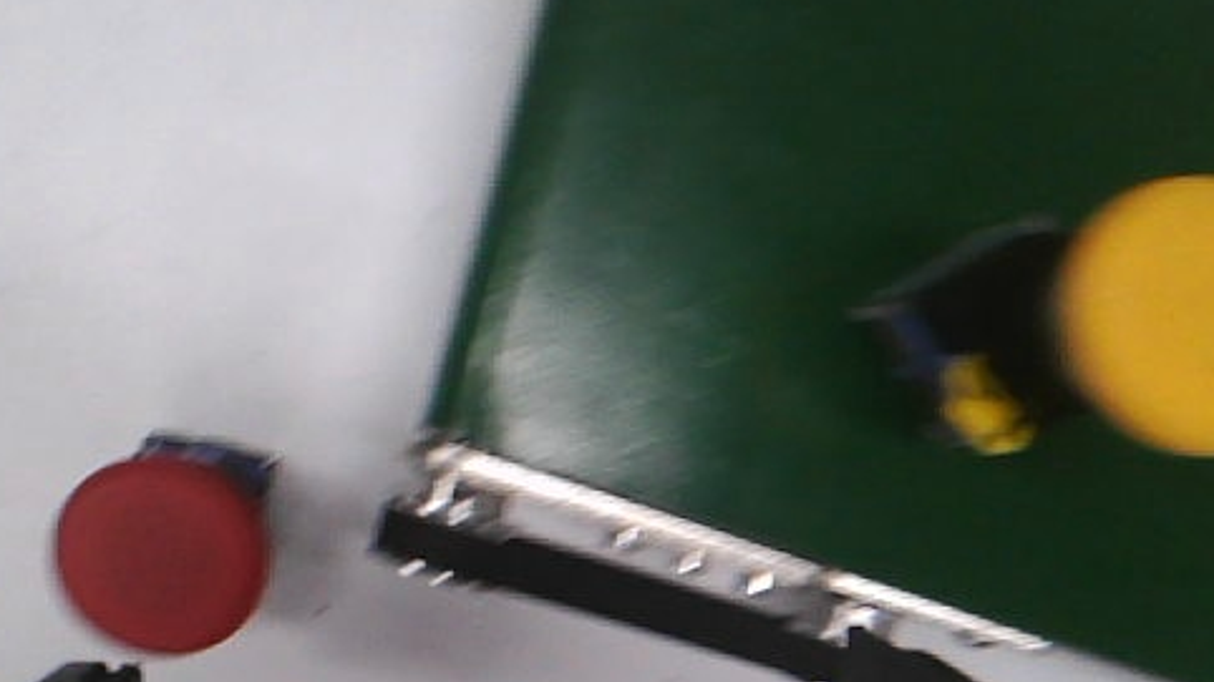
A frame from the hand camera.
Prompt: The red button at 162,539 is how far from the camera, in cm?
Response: 22.3 cm

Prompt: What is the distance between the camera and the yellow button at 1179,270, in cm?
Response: 16.6 cm

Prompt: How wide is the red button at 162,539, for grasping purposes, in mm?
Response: 37 mm

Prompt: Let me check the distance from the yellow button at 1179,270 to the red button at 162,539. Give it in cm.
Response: 16.6 cm

